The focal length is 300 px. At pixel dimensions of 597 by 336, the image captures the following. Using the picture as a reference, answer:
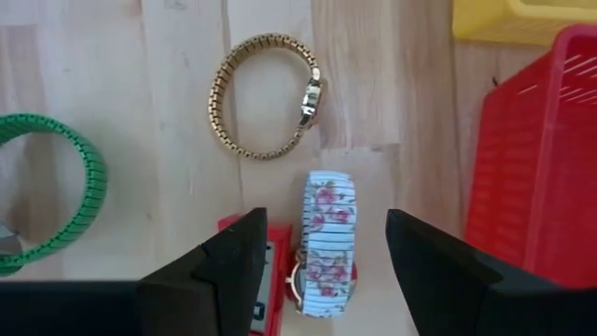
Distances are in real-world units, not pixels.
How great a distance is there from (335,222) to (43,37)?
171mm

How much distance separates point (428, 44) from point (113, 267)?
208 mm

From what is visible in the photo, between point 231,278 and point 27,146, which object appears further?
point 27,146

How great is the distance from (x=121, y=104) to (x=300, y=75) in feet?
0.31

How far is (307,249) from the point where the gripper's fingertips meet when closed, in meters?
0.03

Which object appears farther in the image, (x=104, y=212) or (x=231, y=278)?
(x=104, y=212)

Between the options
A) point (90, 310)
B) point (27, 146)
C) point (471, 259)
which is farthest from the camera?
point (27, 146)

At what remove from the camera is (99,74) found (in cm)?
15.4

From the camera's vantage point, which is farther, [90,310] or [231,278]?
[231,278]

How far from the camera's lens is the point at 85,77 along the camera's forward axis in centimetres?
15.4

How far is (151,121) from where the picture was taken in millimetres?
157

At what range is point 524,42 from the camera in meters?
0.17

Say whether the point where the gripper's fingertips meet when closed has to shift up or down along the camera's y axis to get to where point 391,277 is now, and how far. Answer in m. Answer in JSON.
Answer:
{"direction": "down", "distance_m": 0.042}

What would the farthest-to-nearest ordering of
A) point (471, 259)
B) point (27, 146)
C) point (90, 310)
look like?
point (27, 146) > point (471, 259) > point (90, 310)

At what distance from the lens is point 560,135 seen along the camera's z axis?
171mm

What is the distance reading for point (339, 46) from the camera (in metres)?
0.16

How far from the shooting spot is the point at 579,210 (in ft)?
0.57

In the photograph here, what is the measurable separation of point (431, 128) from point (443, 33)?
0.174 ft

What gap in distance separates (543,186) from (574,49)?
0.184ft

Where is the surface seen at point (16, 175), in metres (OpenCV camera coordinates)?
(-0.144, 0.003, 0.153)

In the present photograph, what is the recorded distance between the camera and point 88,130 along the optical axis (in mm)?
155

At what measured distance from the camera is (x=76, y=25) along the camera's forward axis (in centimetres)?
15.3

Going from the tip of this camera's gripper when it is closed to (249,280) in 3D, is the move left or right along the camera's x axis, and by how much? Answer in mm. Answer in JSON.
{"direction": "left", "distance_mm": 24}

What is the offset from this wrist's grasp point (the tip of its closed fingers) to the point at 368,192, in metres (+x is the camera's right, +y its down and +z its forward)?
(0.028, -0.006, 0.058)

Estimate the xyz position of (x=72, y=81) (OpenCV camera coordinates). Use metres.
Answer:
(-0.116, -0.045, 0.153)

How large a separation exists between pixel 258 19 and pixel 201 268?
138mm

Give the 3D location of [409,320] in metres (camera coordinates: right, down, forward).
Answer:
(0.063, 0.086, 0.171)
